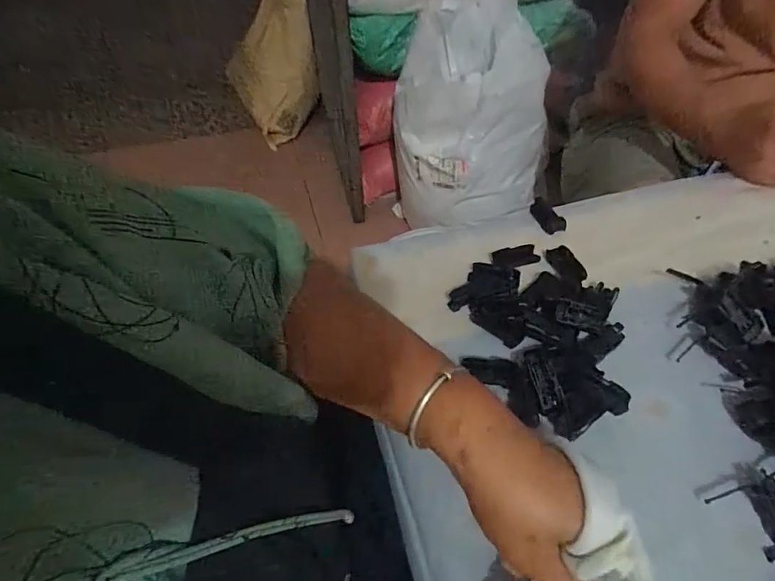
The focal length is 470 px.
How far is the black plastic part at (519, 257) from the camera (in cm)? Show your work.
Edges: (491, 262), (539, 254)
True size ≈ 4.9 cm
Size in the image = √((539 − 491)² + (262 − 254)²) = 49 px
Distance from the camera = focal length × true size / size in the image = 470 × 4.9 / 49 = 47.0 cm
